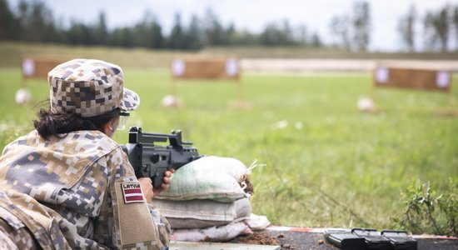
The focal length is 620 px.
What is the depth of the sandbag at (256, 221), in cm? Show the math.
Opposite edges: (245, 221), (270, 221)
Physical size ≈ 18.0 cm
Apparent size = 270 - 245 = 25 px
Depth = focal length × physical size / apparent size = 620 × 18.0 / 25 = 446.4 cm
